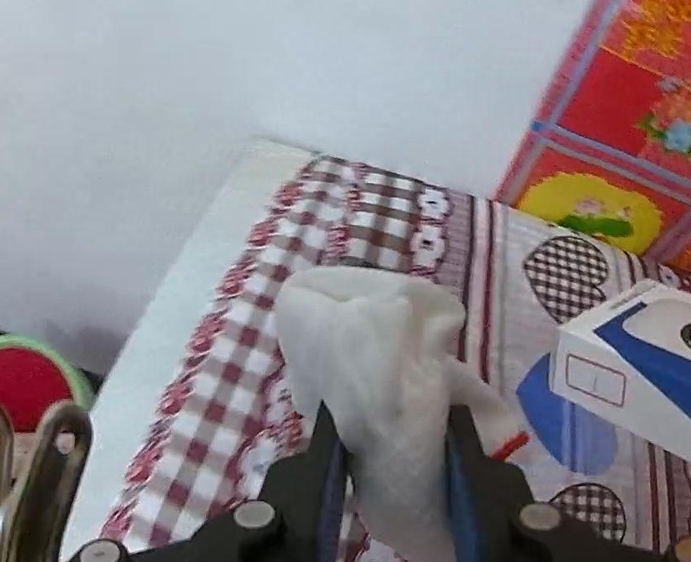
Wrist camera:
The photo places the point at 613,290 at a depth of 33 cm.
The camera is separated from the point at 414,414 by 10 cm.
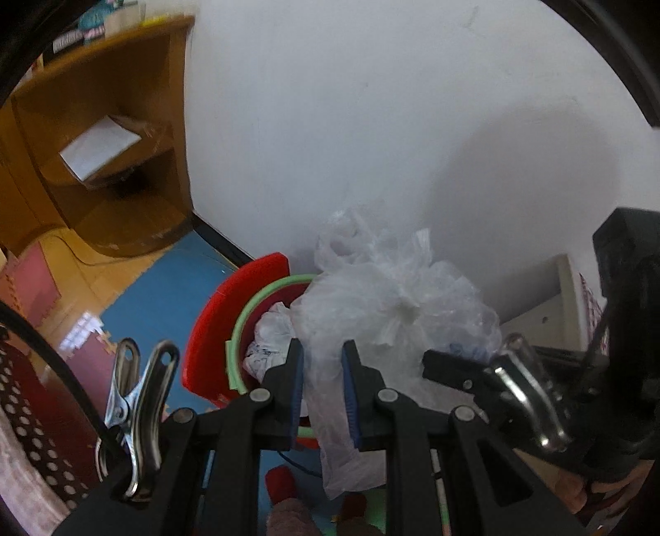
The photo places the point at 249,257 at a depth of 83 cm.
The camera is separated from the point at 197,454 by 6 cm.
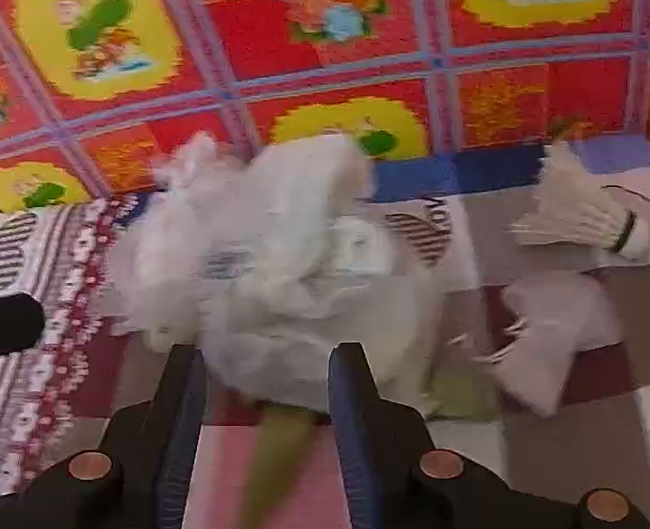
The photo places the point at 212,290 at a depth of 28 cm.
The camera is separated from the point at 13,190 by 46 cm.
